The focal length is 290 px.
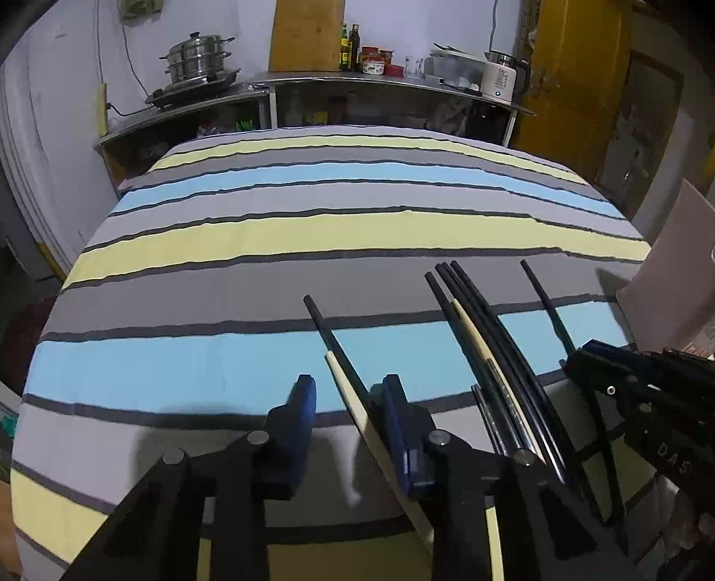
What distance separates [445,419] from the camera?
115 millimetres

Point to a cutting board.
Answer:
[307,33]

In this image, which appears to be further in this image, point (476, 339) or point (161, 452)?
point (476, 339)

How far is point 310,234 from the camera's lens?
193 millimetres

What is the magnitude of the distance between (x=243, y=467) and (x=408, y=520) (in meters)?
0.07

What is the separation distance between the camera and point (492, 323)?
15.3cm

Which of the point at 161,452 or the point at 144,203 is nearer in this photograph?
the point at 161,452

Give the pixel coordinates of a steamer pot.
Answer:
(198, 59)

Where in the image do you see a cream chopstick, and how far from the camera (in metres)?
[354,403], 0.119 metres

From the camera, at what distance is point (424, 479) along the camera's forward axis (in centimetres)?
6.4

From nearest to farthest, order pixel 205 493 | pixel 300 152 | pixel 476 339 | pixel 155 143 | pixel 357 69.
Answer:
pixel 205 493
pixel 476 339
pixel 300 152
pixel 155 143
pixel 357 69

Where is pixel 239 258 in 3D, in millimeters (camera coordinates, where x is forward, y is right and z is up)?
(173, -76, 21)

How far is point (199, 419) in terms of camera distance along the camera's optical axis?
105mm

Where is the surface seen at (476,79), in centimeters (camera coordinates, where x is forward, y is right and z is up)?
(94.5, 54.0, 96.4)

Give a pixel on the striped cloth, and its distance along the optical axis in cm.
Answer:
[261,245], 18.3 cm

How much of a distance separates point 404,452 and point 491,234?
0.19 metres

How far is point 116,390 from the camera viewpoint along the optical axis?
0.10m

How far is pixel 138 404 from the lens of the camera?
0.336ft

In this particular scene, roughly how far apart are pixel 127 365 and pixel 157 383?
2.6 cm

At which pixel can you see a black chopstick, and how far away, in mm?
(328, 333), 142 mm

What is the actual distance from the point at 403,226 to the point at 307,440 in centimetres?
16.2

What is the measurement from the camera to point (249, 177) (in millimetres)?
251
